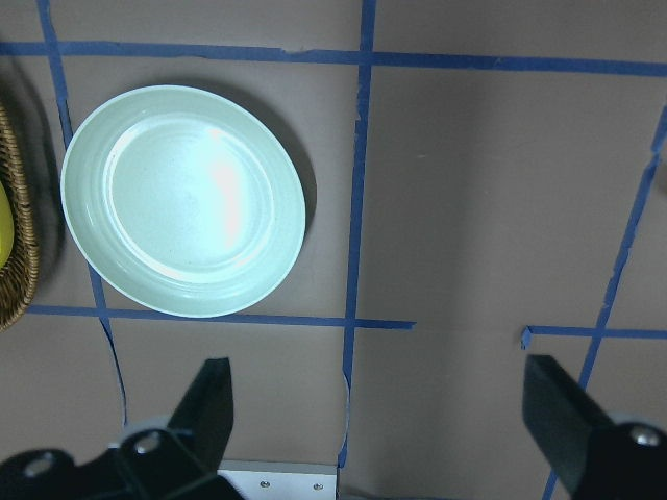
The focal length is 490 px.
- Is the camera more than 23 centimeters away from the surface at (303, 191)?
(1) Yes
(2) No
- (1) Yes
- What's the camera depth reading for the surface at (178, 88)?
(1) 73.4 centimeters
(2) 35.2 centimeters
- (2) 35.2 centimeters
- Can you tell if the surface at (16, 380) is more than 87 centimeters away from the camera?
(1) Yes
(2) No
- (2) No
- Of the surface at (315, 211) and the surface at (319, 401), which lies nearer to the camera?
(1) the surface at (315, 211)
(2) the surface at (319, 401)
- (1) the surface at (315, 211)
